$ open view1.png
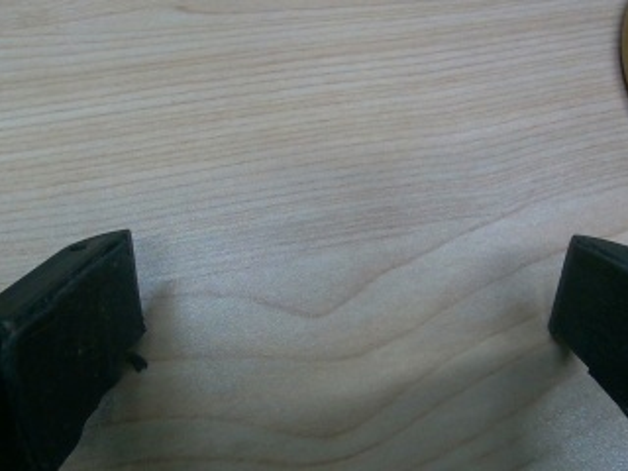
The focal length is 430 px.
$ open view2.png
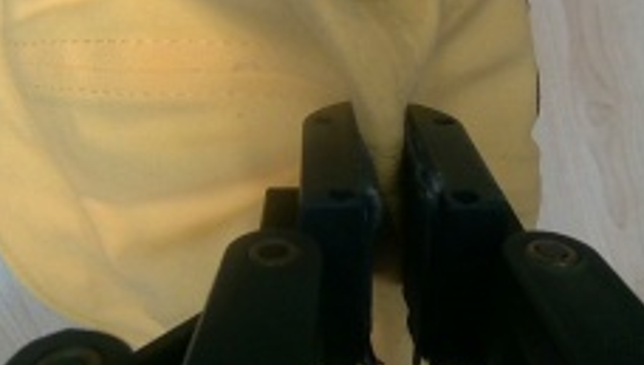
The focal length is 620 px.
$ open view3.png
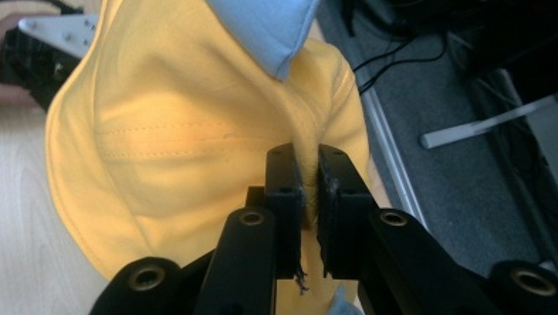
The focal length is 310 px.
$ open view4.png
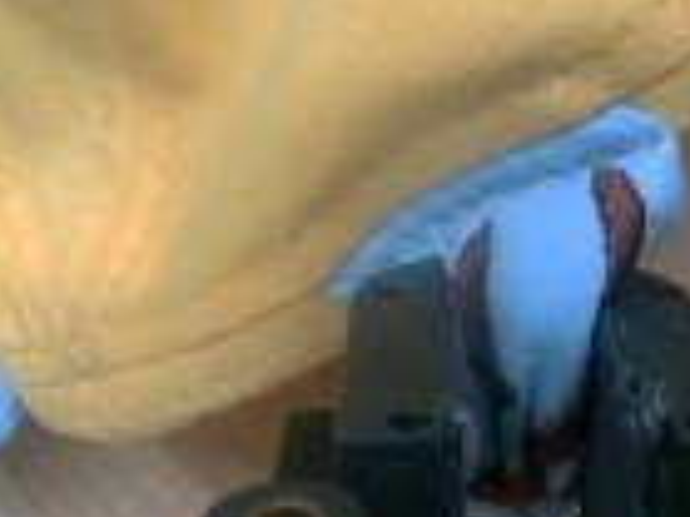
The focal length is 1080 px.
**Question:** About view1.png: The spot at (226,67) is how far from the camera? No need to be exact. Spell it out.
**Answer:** Sixteen centimetres.

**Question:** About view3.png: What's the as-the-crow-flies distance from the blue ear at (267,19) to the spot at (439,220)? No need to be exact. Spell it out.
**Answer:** One hundred forty-seven centimetres.

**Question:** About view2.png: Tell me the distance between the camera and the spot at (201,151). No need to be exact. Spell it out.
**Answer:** Thirteen centimetres.

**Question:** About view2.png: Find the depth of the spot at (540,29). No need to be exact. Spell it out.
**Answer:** Twenty-eight centimetres.

